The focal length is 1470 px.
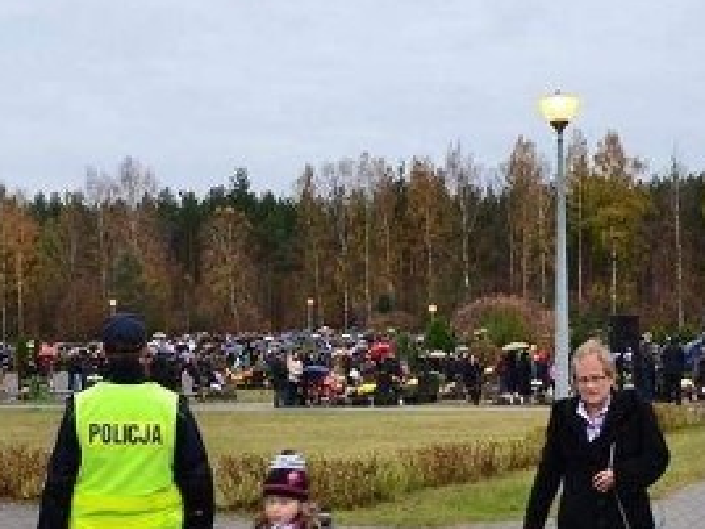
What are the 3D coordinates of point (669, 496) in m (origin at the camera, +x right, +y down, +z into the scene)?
(3.24, 2.37, 14.93)

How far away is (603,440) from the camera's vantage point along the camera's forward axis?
632 cm

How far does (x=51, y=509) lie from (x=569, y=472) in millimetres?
2284

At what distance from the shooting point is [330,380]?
3321cm

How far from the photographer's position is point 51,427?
78.0 feet

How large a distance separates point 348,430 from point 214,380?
1449cm

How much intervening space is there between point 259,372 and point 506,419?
18687mm

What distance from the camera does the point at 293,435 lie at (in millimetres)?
22141

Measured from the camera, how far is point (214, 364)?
134 ft

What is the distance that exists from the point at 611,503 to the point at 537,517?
351 mm

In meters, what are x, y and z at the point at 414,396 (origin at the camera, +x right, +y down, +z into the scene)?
(1.42, 3.03, 33.57)

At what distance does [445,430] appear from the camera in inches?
876

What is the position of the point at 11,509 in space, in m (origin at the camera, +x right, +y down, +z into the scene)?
(-3.30, 2.37, 13.99)

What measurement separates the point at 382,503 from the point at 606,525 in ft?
26.4

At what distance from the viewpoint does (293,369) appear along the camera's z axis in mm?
31927

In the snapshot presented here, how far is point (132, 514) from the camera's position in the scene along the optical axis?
5.39 metres

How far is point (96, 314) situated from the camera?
7727 cm
